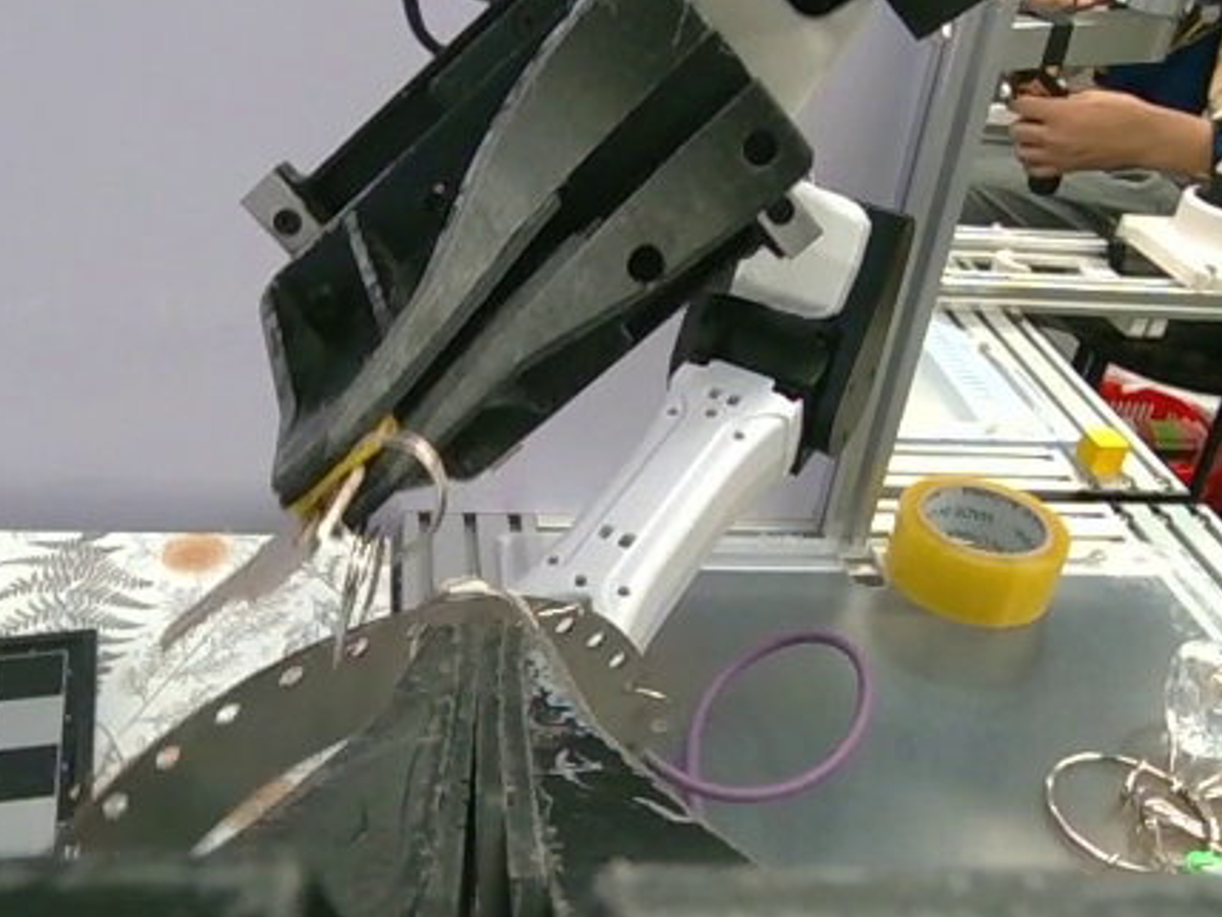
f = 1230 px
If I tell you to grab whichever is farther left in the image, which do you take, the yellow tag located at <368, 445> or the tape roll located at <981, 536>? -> The yellow tag
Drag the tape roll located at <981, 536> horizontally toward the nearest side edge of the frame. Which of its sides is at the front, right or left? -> Right
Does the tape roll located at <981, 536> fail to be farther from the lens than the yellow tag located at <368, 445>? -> No
